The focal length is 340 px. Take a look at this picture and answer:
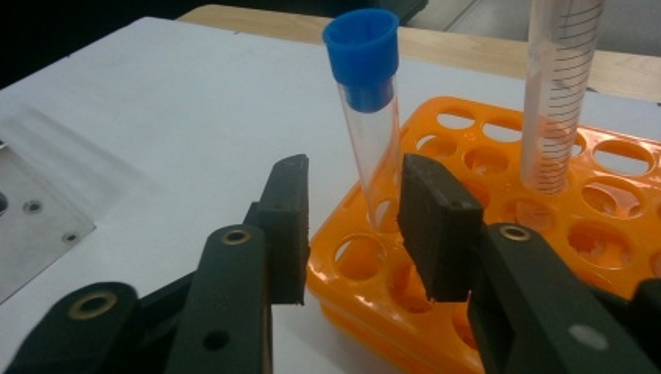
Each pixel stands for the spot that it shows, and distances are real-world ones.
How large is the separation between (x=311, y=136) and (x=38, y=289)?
193 millimetres

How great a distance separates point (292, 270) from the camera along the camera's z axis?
7.8cm

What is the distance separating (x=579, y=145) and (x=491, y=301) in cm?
11.6

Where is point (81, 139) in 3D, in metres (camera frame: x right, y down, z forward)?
(-0.221, -0.042, 0.300)

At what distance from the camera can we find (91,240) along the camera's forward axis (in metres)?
0.216

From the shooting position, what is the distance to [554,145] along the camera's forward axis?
11.5cm

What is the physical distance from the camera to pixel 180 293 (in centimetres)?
6.8

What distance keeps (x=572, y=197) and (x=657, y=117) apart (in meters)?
0.152

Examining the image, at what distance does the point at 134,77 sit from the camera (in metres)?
0.370

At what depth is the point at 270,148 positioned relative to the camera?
0.252 meters

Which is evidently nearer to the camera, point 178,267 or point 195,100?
point 178,267

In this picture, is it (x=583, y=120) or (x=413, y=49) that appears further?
(x=413, y=49)

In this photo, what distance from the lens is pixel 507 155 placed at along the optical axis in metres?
0.145

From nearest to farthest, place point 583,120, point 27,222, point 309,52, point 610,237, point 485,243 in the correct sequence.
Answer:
1. point 485,243
2. point 610,237
3. point 27,222
4. point 583,120
5. point 309,52

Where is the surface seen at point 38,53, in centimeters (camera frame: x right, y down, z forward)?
(-53.6, -24.5, 61.9)

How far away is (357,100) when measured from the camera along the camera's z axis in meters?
0.082

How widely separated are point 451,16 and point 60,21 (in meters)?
1.816

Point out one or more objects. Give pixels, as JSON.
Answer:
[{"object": "clear blue-capped tube", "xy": [367, 117]}]
